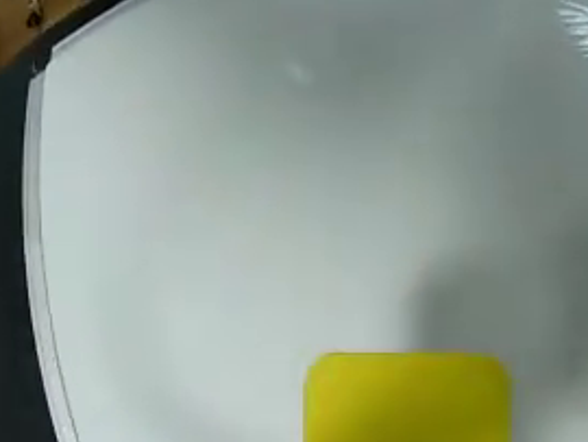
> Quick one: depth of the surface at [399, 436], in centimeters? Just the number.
8.8
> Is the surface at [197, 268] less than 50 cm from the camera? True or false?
true
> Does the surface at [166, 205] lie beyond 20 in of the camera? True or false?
false
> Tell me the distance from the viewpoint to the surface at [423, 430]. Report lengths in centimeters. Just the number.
8.7
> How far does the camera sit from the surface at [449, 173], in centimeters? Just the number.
20.1
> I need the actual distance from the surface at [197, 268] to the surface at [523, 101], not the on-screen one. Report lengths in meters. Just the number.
0.179
